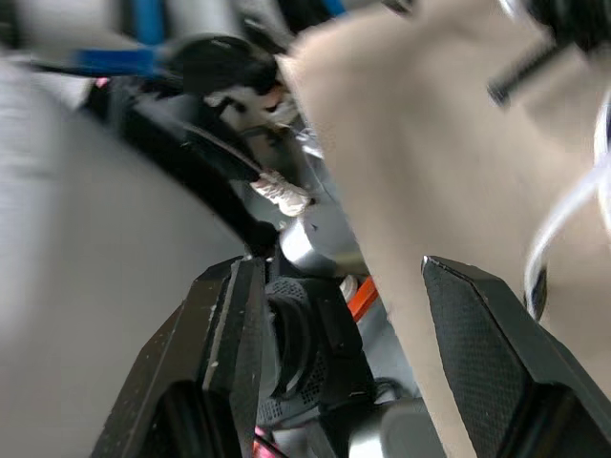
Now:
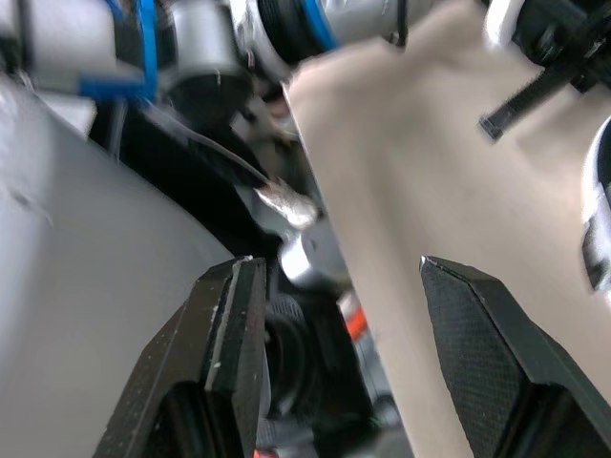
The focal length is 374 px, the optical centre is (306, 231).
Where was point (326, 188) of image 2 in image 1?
[336, 164]
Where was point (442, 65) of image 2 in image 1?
[452, 36]
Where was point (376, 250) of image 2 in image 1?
[388, 222]
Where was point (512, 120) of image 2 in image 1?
[525, 85]
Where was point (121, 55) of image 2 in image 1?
[129, 31]
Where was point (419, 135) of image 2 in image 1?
[429, 106]
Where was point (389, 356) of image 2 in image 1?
[403, 325]
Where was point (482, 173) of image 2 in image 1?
[494, 142]
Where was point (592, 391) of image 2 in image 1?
on the gripper
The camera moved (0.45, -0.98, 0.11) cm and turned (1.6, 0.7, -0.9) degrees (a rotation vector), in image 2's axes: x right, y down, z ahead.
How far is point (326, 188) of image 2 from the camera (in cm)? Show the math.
Match in image 1: (336, 164)
Lens distortion: small
With the camera's turn undone = (336, 164) rotated by (-1.6, -0.7, 0.9) degrees = (332, 175)
Parallax in y = 175 - 188 = -13 px
Pixels from centre = 175 - 231 = -56 px
Depth = (focal length × move down - pixels from centre × move ahead) / parallax = (374 × (-0.98) - (-56) × 0.11) / (-13) = (-366.52 - (-6.16)) / (-13) = -360.36 / (-13) = 27.7 cm
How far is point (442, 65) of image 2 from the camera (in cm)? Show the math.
Match in image 1: (452, 36)
Lens distortion: small
With the camera's turn undone = (452, 36) rotated by (-1.6, -0.7, 0.9) degrees = (448, 52)
Parallax in y = 52 - 65 = -13 px
Pixels from centre = 52 - 231 = -179 px
Depth = (focal length × move down - pixels from centre × move ahead) / parallax = (374 × (-0.98) - (-179) × 0.11) / (-13) = (-366.52 - (-19.69)) / (-13) = -346.83 / (-13) = 26.7 cm
